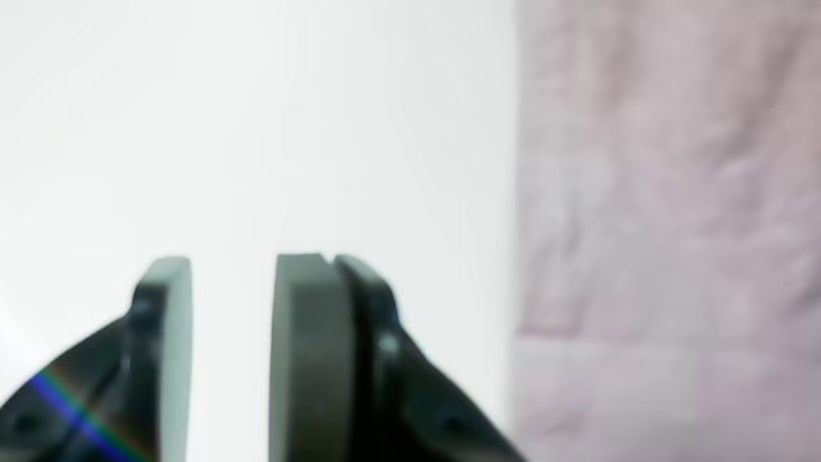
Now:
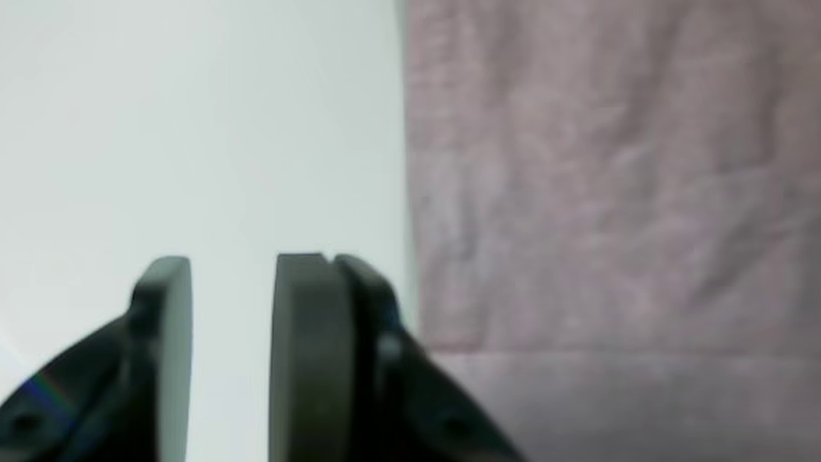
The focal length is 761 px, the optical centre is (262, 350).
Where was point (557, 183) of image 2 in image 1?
[664, 189]
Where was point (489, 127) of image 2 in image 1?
[600, 134]
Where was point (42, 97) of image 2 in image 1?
[180, 78]
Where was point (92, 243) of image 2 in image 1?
[219, 212]
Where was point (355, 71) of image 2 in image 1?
[474, 74]
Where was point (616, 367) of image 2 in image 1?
[711, 363]
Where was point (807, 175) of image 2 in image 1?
out of view
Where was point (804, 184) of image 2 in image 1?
out of view
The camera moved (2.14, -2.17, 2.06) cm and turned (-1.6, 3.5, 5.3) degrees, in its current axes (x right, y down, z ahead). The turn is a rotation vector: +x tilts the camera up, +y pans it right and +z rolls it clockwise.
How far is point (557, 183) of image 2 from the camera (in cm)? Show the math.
Match in image 1: (664, 189)
Lens distortion: small
Without the rotation = (664, 189) rotated by (1.6, -3.5, -5.3) degrees = (592, 138)
Disparity in y = 138 - 183 = -45 px
Pixels from centre = 138 - 350 = -212 px
Depth = (focal length * move down - pixels from centre * move ahead) / disparity = (761 * (-2.17) - (-212) * 2.06) / (-45) = (-1651.37 - (-436.72)) / (-45) = -1214.65 / (-45) = 27.0 cm
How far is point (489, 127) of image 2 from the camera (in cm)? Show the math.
Match in image 1: (600, 134)
Lens distortion: small
Without the rotation = (600, 134) rotated by (1.6, -3.5, -5.3) degrees = (527, 89)
Disparity in x = 527 - 489 = 38 px
Pixels from centre = 527 - 262 = 265 px
Depth = (focal length * move right - pixels from centre * move ahead) / disparity = (761 * 2.14 - 265 * 2.06) / 38 = (1628.54 - 545.9) / 38 = 1082.64 / 38 = 28.5 cm
